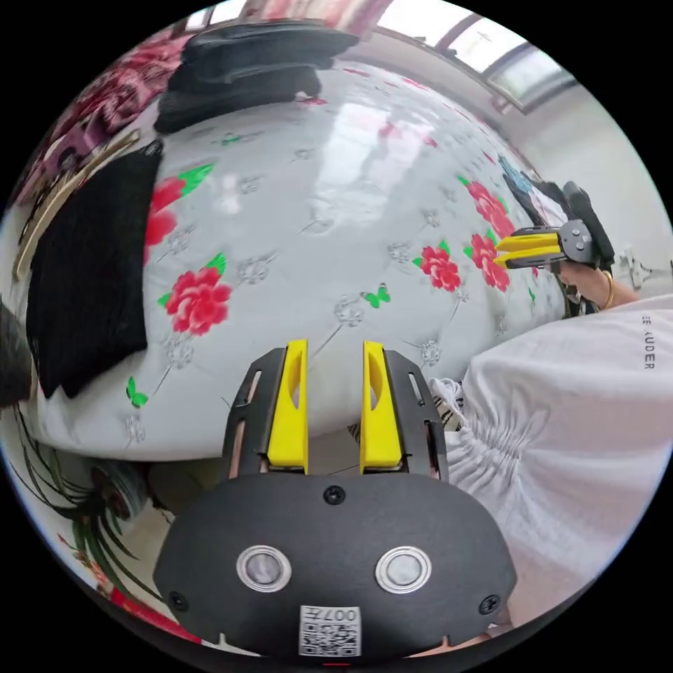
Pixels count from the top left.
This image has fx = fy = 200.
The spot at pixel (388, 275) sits 11.3 in from the camera.
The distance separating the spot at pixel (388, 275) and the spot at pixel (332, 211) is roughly 5.5 in.
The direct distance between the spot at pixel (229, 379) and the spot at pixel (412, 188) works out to 19.1 in.
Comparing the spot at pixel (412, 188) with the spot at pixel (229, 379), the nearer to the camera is the spot at pixel (229, 379).
